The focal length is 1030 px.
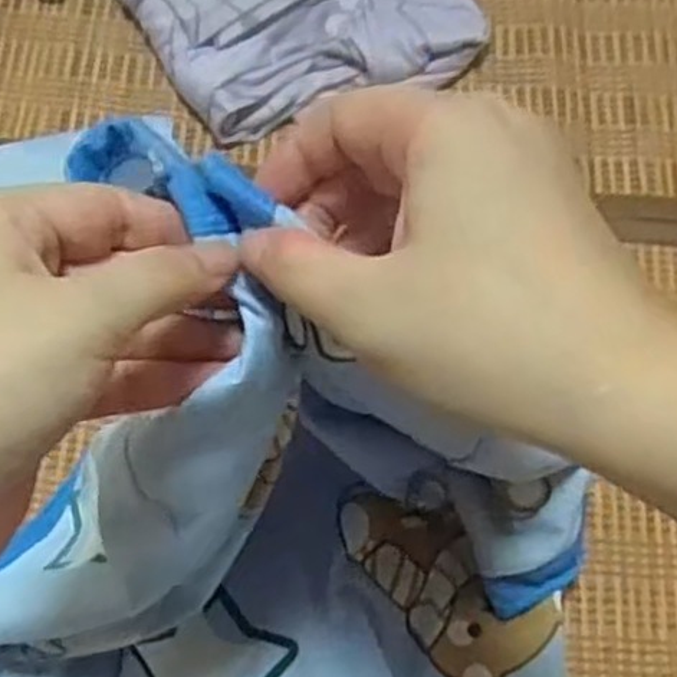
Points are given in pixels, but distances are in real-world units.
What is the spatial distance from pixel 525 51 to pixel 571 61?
0.090 feet

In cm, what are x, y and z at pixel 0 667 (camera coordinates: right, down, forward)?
(-14.8, 14.5, 43.5)

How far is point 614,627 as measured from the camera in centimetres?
47.8

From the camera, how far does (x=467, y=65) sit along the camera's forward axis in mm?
600

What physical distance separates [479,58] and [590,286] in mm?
428

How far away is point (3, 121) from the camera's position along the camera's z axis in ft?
1.92

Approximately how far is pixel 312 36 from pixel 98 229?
1.161 ft

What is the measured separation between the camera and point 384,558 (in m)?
0.48

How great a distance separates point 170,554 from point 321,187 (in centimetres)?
13.4

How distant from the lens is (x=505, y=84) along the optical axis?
613 mm

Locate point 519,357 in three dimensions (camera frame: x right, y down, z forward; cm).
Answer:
(3.7, 0.4, 21.6)

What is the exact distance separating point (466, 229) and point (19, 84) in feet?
1.47

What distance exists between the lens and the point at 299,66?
584mm

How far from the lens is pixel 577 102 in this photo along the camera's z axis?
0.61 m

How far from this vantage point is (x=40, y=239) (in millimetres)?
253

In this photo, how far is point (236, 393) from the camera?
0.28 m

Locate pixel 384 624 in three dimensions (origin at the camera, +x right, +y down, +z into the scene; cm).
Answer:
(2.1, 13.1, 46.2)
